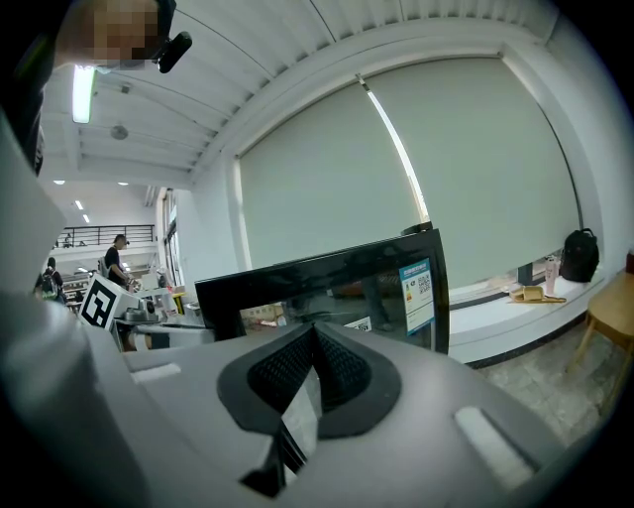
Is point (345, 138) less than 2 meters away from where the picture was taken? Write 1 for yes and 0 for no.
1
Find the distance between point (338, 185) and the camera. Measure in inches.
It's roughly 43.4 inches from the lens.
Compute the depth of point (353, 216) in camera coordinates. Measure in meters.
Close to 1.080 meters.
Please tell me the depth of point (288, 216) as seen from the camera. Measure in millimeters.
Around 1333 millimeters.
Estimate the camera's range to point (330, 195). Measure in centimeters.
It's 114.2 centimeters away.
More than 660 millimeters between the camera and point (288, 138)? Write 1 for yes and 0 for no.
1
